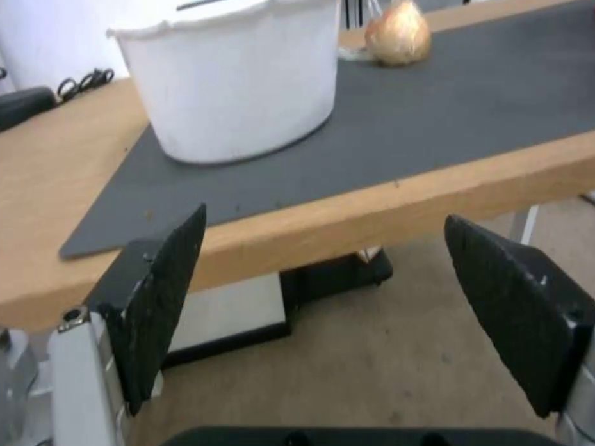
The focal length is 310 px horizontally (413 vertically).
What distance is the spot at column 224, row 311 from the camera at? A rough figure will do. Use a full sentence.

The camera is separated from the spot at column 224, row 311 by 109 cm.

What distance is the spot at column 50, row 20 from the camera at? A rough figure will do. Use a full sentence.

The camera is separated from the spot at column 50, row 20 by 70 cm.

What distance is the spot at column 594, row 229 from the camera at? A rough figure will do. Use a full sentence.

The camera is separated from the spot at column 594, row 229 by 128 cm.

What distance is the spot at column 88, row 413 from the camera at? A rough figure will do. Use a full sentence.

The camera is separated from the spot at column 88, row 413 by 6 cm.

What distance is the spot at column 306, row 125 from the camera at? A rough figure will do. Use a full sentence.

The camera is separated from the spot at column 306, row 125 by 28 cm.

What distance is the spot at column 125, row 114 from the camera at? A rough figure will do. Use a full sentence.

The camera is separated from the spot at column 125, row 114 by 48 cm.

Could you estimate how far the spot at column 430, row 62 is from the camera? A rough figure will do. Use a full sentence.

Seen from the camera, the spot at column 430, row 62 lies at a depth of 42 cm.

